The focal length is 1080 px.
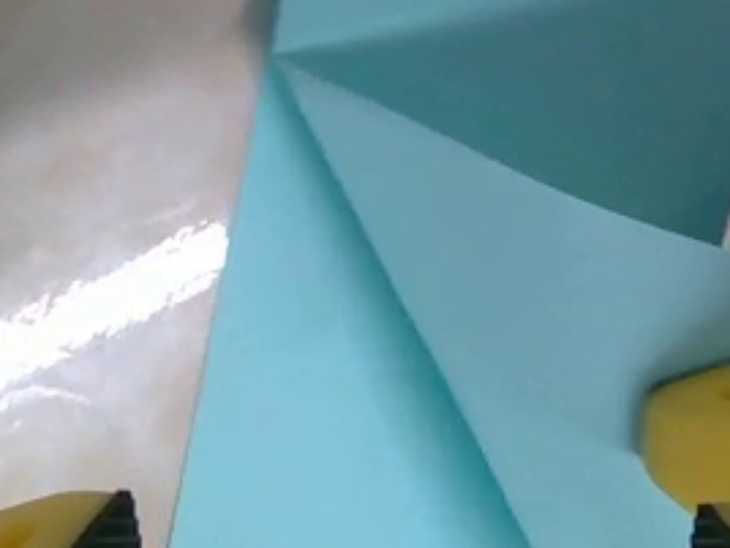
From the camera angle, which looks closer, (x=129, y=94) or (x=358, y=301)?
(x=129, y=94)

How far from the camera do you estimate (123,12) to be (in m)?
0.12

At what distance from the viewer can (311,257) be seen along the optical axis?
147 mm

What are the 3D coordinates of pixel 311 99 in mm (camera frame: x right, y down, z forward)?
(-7, -22, 135)

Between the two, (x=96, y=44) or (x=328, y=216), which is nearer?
(x=96, y=44)

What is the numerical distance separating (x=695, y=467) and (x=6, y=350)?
8.8 cm

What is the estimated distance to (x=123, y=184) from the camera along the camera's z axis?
12.5 cm

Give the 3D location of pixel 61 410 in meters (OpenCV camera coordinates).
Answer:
(-0.035, 0.016, 0.129)

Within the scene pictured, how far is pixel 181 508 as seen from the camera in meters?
0.15

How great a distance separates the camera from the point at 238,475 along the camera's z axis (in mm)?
150

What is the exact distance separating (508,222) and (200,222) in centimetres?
3.9

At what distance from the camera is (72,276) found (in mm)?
124

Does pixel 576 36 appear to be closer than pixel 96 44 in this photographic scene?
No

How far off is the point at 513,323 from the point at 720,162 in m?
0.09

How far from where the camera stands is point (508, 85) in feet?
0.53

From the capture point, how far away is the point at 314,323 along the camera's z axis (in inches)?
5.95

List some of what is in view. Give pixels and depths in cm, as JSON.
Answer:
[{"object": "paper", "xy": [535, 42], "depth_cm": 16.3}]
